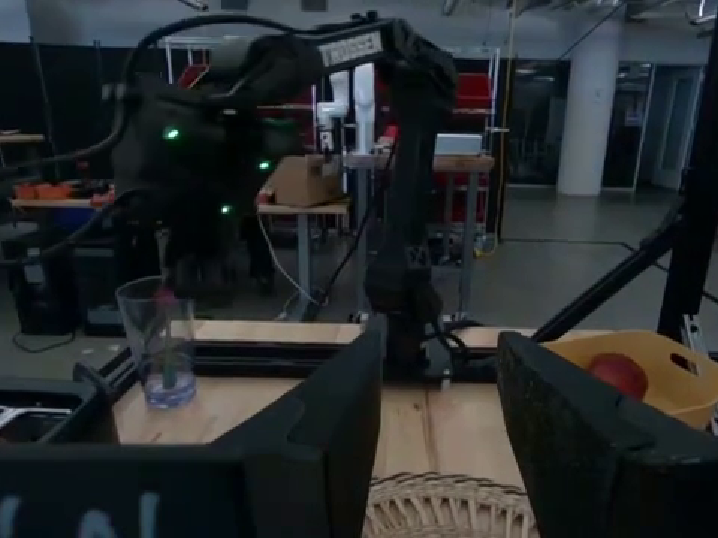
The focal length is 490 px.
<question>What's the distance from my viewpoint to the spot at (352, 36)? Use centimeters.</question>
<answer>Depth: 49.9 cm.</answer>
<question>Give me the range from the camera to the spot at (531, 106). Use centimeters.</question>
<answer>It's about 499.0 cm away.</answer>
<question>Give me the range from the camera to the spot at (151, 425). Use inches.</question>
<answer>Its depth is about 22.6 in.</answer>
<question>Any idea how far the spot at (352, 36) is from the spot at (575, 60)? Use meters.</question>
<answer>Straight line: 5.239 m.</answer>
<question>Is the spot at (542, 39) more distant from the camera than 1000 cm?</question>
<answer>no</answer>
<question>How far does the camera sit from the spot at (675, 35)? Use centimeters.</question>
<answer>Estimated at 475.9 cm.</answer>
